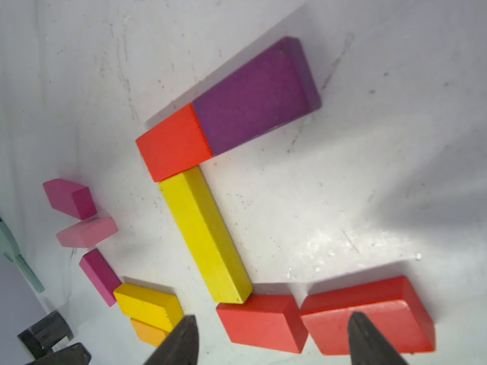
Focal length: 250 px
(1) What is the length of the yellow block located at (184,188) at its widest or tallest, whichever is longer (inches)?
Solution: 3.5 in.
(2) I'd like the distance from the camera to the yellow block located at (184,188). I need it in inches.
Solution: 6.1 in.
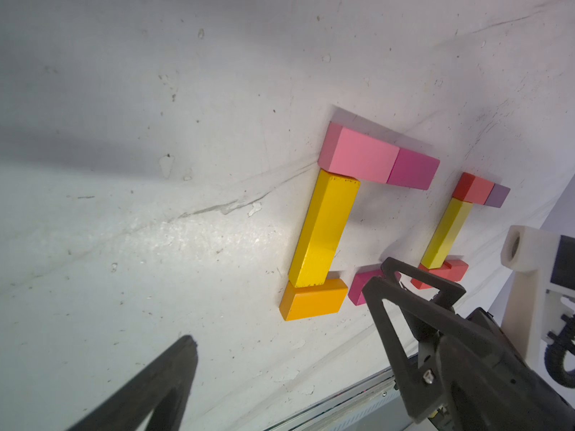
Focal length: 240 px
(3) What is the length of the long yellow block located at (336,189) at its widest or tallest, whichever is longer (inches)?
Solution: 3.5 in.
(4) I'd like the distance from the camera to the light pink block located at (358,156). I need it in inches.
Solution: 6.7 in.
